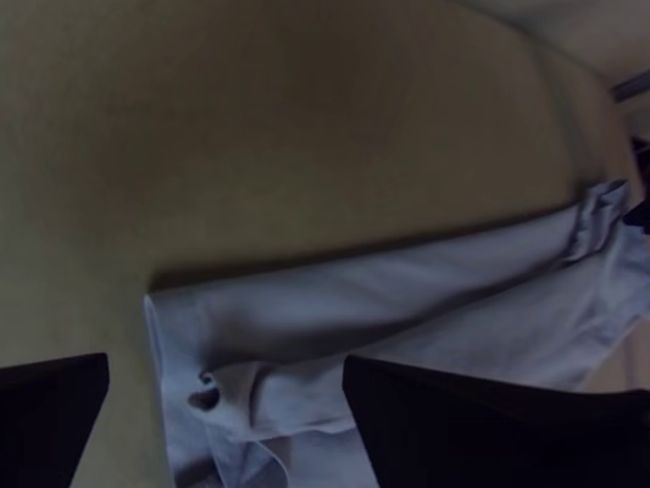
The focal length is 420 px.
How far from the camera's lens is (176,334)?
0.172 m

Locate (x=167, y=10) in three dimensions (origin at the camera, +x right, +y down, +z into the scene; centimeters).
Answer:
(-8.3, -13.7, 20.4)

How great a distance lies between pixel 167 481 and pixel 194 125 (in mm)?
173

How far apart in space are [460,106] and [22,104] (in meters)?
0.314

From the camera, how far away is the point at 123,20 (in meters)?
0.188

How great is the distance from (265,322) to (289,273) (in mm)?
28

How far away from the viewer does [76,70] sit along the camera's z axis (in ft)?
0.557

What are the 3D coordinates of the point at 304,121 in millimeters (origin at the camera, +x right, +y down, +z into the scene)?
(-10, -70, 236)

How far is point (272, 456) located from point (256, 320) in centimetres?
6.5

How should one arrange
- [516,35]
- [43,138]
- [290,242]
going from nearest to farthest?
1. [43,138]
2. [290,242]
3. [516,35]

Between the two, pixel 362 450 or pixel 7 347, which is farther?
pixel 362 450

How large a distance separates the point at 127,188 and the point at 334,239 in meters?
0.111

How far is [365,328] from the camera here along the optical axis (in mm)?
227

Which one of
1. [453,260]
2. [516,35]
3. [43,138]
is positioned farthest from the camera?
[516,35]

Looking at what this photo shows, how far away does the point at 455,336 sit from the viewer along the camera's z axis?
10.06 inches

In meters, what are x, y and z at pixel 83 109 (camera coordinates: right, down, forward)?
(-0.111, -0.066, 0.169)

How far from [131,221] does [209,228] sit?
3.7cm

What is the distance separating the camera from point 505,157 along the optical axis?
0.353 metres

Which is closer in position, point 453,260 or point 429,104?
point 453,260

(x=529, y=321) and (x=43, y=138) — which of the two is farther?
(x=529, y=321)

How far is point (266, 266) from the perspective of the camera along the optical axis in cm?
20.5

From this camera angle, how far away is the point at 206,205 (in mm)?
194

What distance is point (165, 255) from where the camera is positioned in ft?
0.588
